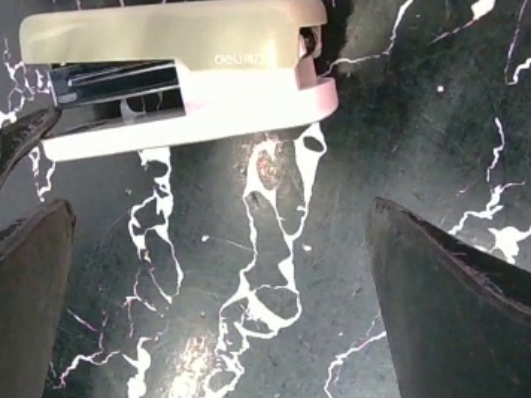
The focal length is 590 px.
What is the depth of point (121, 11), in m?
0.179
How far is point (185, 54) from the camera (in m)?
0.173
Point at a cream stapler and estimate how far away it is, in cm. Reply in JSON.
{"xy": [237, 81], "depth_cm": 16.9}
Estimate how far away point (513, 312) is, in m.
0.077
